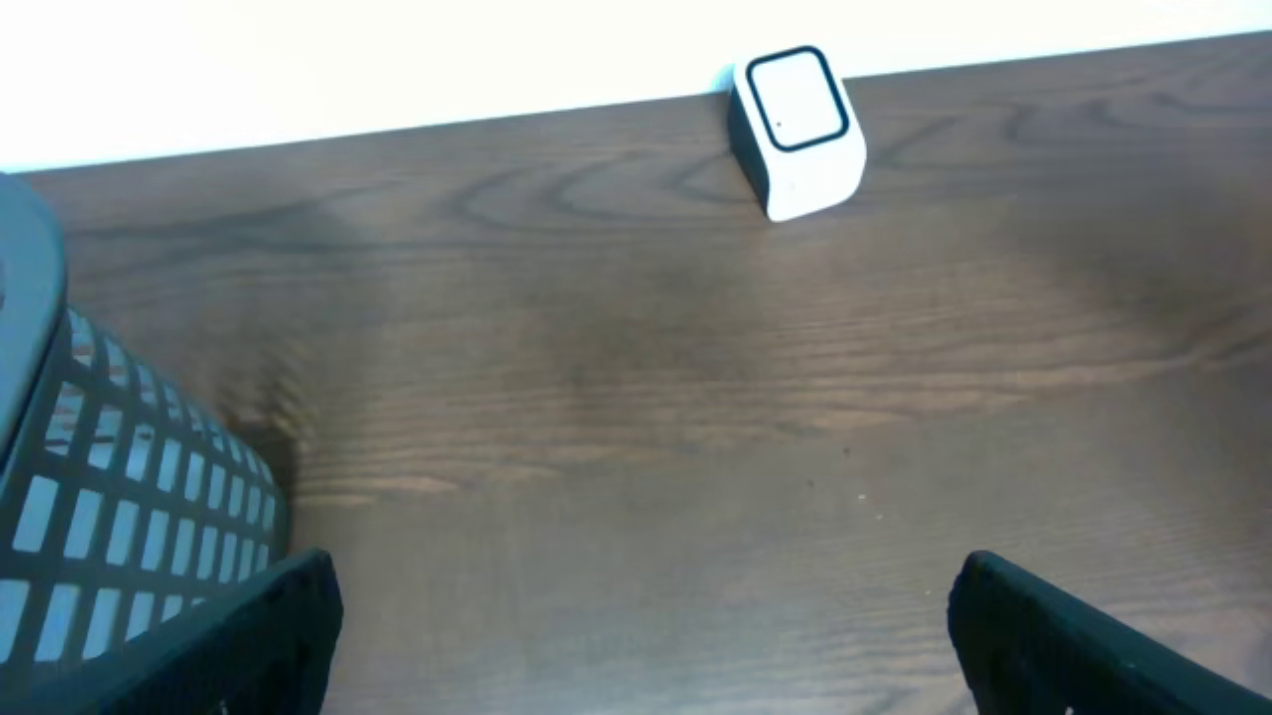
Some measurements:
[request] Check whether the width of the white barcode scanner is under 19 cm.
[reply] yes
[request] How far away does the basket sit from the point where this was shot, in centimeters?
[reply] 28.8 cm
[request] Can you tell how far the white barcode scanner is from the camera, in centimeters?
[reply] 52.4 cm
